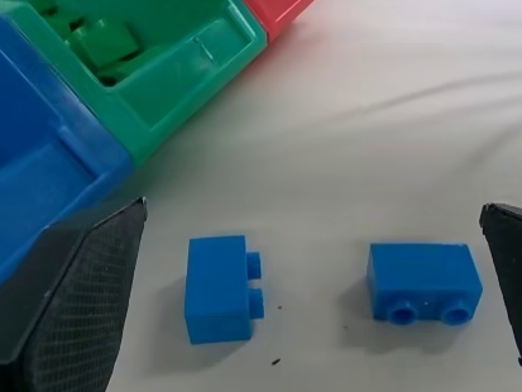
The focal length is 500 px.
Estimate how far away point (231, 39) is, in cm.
24.4
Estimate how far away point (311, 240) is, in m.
0.185
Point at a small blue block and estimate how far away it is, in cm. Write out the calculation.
Pixel: (416, 280)
Endpoints: (368, 284), (480, 284)
Size in the image = 480 - 368 = 112 px
True size ≈ 3.3 cm
Distance = focal length * true size / size in the image = 500 * 3.3 / 112 = 14.7 cm
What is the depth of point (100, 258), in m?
0.078
